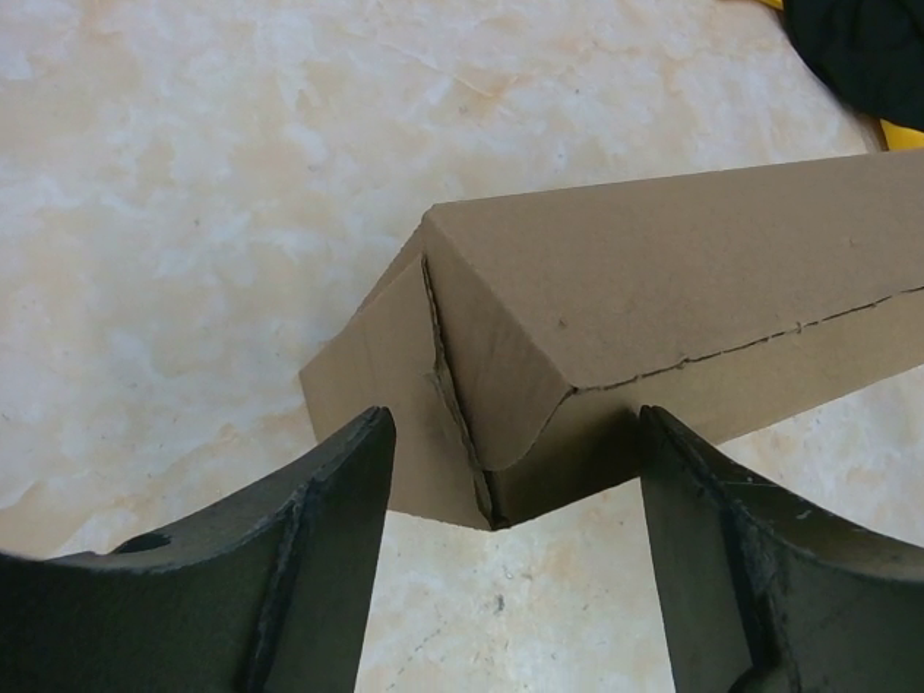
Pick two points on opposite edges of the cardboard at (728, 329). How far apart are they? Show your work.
Real size ≈ 7.1 cm
Edge pixels: (669, 178), (766, 425)
Size in pixels = √((766 - 669)² + (425 - 178)²) = 265 px
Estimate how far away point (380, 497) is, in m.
0.13
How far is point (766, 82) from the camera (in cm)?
50.2
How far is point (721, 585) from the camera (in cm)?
9.0
